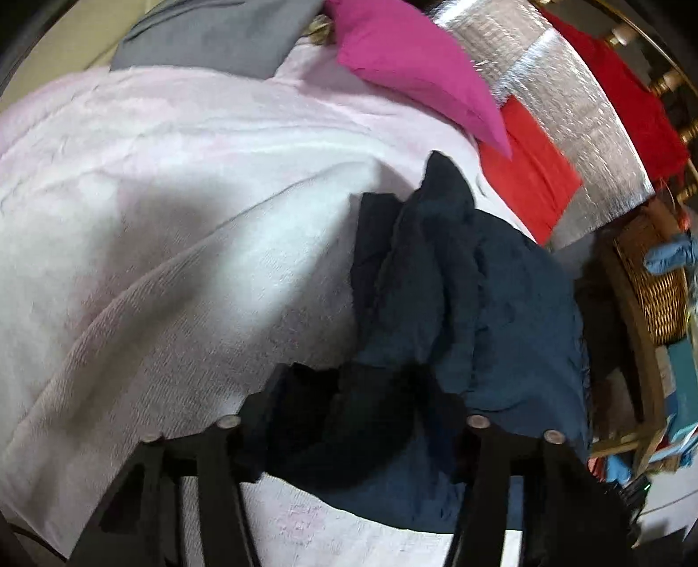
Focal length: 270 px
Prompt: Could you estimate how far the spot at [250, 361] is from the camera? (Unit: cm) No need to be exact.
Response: 13 cm

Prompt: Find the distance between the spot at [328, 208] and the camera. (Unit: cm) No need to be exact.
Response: 22 cm

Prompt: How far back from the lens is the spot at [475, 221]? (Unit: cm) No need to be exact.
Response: 22 cm

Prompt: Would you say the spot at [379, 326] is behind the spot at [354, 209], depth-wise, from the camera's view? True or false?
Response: false

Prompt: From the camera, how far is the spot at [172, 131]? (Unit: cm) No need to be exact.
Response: 17 cm

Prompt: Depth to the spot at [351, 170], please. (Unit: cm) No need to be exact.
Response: 26 cm

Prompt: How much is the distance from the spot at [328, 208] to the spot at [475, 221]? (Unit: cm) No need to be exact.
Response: 13 cm

